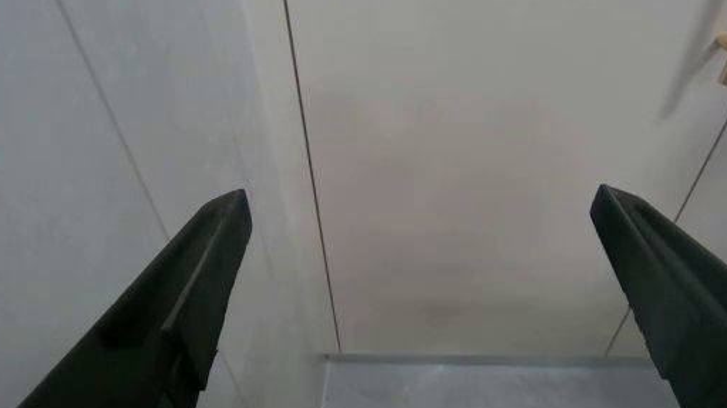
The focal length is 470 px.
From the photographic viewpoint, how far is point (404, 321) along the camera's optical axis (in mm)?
614

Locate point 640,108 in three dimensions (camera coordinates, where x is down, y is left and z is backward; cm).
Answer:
(-8.4, -24.5, -39.3)

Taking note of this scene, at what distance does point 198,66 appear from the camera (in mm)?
277

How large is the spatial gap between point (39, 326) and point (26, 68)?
3.33 inches

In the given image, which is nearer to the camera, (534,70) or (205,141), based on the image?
(205,141)

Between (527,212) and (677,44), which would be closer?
(677,44)

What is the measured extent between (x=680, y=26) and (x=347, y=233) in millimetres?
356

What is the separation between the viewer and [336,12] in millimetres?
359

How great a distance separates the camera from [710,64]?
14.35 inches

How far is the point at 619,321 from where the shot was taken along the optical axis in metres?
0.587

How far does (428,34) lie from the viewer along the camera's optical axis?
0.366 metres

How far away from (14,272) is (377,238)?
1.267ft

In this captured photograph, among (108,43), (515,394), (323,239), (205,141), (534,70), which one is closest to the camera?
(108,43)

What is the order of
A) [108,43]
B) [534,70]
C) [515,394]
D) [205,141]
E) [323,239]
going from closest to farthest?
1. [108,43]
2. [205,141]
3. [534,70]
4. [323,239]
5. [515,394]

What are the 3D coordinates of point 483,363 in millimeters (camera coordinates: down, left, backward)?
(265, -200, -742)

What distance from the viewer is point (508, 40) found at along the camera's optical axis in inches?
14.36

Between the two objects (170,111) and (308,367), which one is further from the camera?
(308,367)

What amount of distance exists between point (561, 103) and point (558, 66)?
0.035 metres

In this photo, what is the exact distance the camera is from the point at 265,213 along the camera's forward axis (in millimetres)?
419

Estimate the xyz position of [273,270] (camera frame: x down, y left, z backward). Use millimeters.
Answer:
(65, 85, -450)

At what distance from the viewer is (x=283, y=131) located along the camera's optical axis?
1.425 ft

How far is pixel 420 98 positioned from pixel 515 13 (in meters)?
0.100

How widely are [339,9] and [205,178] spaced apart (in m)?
0.169
